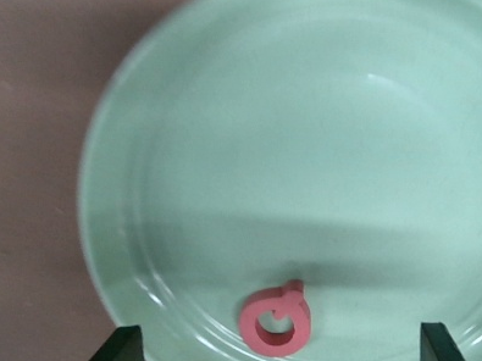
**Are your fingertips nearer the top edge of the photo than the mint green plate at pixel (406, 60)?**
No.

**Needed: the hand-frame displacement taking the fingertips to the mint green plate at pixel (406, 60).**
Right by 4.7 cm, up by 9.5 cm and forward by 2.8 cm.

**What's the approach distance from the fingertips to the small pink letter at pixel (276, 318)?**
4.2 cm.

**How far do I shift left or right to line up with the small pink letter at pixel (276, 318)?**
Left by 0.5 cm.

